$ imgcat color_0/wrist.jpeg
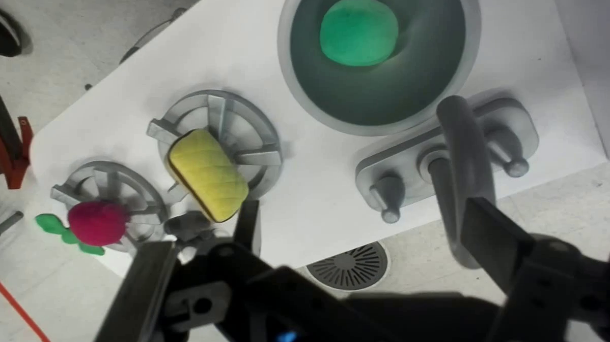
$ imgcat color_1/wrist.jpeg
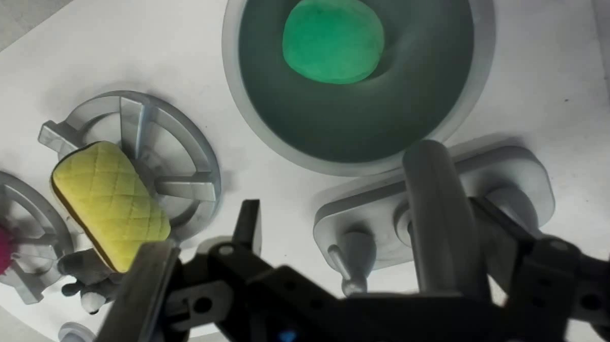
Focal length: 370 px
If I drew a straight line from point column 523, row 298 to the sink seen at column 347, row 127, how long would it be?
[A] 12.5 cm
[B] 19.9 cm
B
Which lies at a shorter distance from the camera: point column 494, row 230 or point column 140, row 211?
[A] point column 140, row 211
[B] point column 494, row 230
B
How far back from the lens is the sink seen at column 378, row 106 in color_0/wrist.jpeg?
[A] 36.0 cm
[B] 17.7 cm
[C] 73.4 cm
A
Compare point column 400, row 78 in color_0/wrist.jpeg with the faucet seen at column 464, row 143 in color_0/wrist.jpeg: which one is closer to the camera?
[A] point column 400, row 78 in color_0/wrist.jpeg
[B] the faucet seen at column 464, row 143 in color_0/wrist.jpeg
B
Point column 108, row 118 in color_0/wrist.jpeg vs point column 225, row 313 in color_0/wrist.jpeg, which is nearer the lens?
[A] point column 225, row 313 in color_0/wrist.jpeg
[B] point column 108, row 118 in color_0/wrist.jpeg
A
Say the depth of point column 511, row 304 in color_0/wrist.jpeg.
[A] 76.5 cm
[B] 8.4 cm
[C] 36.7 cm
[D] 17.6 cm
B
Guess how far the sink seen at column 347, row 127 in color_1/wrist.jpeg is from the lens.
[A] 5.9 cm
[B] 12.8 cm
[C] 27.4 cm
C
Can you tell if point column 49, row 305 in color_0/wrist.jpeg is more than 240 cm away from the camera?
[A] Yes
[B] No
B
